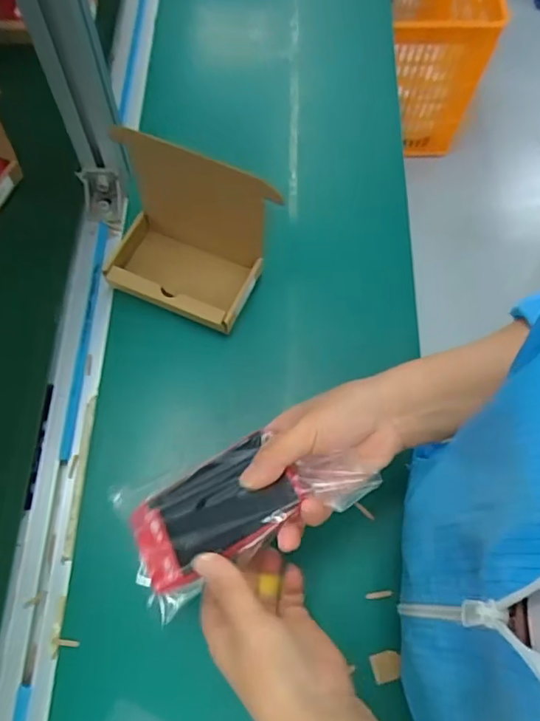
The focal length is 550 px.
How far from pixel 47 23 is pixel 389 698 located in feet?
1.822

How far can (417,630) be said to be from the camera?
324 mm

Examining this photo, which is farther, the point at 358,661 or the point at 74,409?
the point at 74,409

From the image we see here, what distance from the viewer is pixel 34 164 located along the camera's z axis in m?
0.569

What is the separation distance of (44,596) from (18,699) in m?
0.073

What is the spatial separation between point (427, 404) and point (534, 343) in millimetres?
88

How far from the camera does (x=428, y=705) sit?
303 millimetres

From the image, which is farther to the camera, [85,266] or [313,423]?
[85,266]

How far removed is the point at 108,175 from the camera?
562 millimetres

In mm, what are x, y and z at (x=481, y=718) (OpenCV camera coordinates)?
(92, 155, 239)

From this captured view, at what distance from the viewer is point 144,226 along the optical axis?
562 mm

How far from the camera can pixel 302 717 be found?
11.15 inches

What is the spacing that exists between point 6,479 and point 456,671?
0.386m

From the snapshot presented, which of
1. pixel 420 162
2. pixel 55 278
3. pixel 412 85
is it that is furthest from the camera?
pixel 420 162

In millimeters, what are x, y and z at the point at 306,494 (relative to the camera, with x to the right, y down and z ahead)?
(23, 84, 347)

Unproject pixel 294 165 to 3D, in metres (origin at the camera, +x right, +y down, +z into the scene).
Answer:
(0.027, -0.212, 0.600)

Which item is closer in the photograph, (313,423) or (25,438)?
(313,423)

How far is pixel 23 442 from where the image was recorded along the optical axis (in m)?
0.493

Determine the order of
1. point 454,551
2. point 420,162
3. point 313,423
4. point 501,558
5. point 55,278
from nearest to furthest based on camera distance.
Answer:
point 501,558 < point 454,551 < point 313,423 < point 55,278 < point 420,162

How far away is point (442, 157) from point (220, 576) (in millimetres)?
1708

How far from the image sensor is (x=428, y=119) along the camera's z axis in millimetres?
1665

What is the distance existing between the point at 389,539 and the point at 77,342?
331 millimetres

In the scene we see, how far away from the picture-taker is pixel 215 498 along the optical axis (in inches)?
14.38
